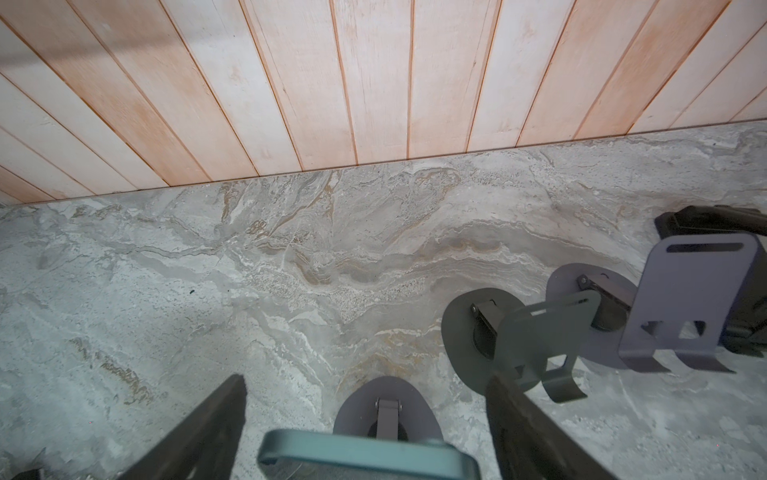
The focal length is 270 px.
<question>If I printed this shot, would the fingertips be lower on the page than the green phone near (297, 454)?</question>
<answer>no</answer>
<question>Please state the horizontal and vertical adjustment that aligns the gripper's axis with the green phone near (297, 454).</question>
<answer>left: 2.2 centimeters, down: 0.3 centimeters</answer>
